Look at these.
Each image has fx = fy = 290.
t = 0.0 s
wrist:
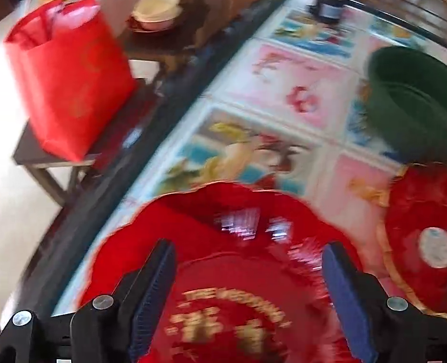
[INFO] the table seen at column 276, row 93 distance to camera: 13 in
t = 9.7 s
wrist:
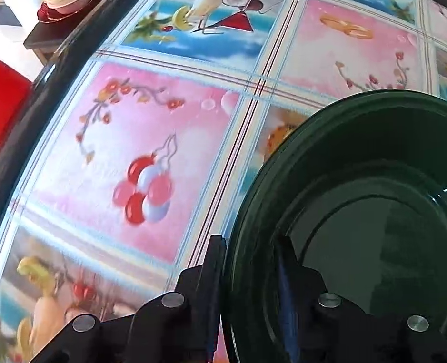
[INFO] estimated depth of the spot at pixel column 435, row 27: 9 in
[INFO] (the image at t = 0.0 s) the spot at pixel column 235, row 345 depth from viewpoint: 7 in
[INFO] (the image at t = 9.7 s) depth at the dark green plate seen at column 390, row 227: 6 in
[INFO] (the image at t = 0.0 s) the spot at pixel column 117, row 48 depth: 21 in
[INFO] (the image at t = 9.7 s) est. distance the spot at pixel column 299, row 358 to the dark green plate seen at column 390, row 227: 5 in
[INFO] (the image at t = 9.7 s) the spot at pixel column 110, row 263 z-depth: 7 in
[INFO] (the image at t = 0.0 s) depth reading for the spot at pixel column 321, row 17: 17 in
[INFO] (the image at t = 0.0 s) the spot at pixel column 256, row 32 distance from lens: 16 in
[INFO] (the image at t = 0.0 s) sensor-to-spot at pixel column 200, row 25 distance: 36 in
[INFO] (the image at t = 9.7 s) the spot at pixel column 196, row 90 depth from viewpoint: 8 in
